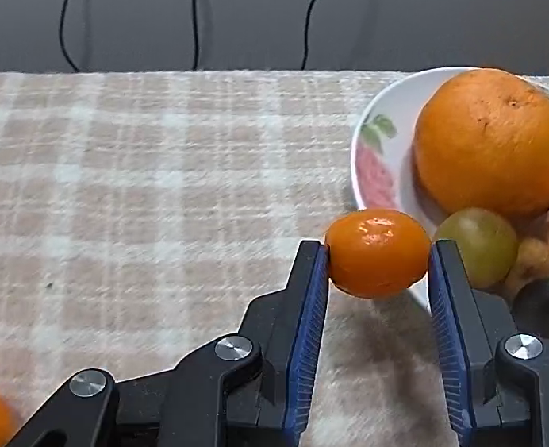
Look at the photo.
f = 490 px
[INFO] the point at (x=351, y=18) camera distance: 448mm
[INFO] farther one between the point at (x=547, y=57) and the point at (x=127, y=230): the point at (x=547, y=57)
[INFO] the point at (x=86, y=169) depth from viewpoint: 213mm
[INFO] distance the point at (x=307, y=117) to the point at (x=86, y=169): 117mm
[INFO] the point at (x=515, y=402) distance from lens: 70mm
